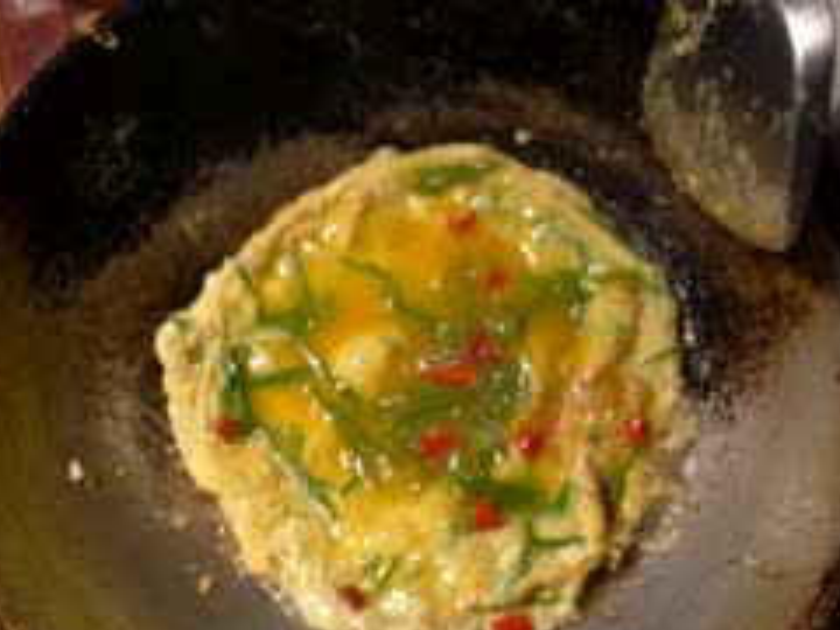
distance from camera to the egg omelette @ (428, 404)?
982 millimeters
